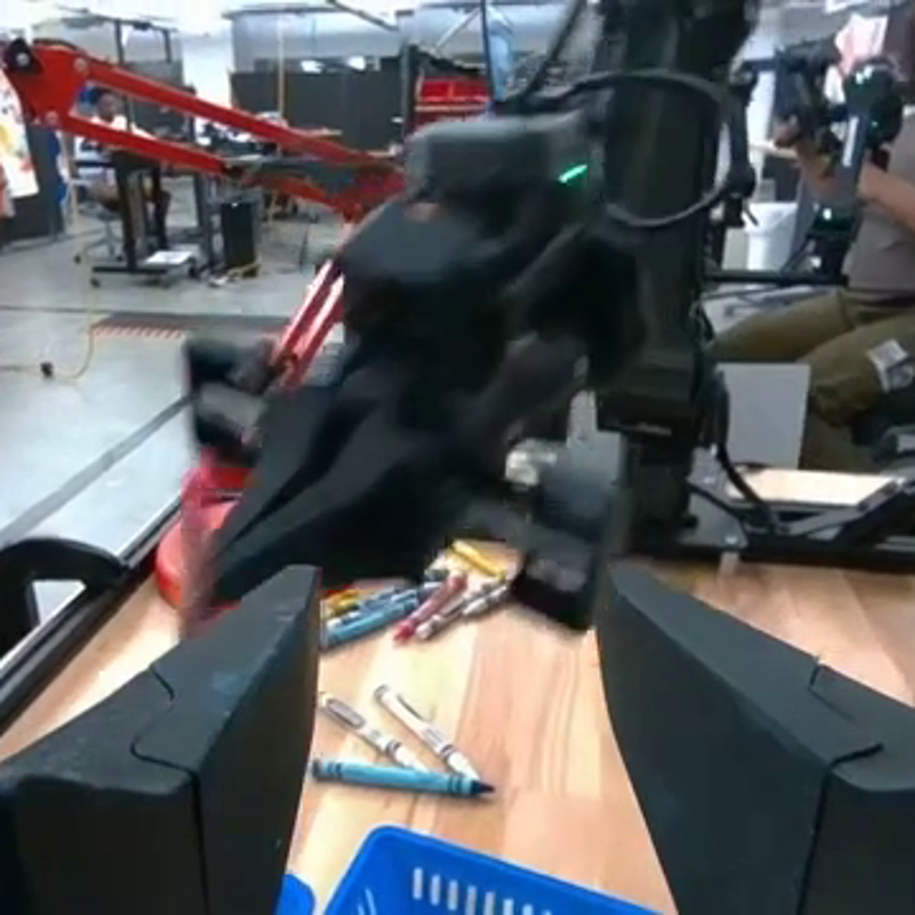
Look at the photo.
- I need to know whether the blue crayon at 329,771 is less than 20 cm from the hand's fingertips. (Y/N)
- N
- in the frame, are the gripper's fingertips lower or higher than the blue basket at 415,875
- In the frame, the gripper's fingertips appear higher than the blue basket at 415,875.
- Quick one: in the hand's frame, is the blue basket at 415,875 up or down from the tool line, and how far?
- It's 20 cm down in the gripper's frame.
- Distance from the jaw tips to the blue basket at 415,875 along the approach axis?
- 14 cm ahead.
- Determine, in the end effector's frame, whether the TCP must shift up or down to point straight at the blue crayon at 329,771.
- The gripper should go down.
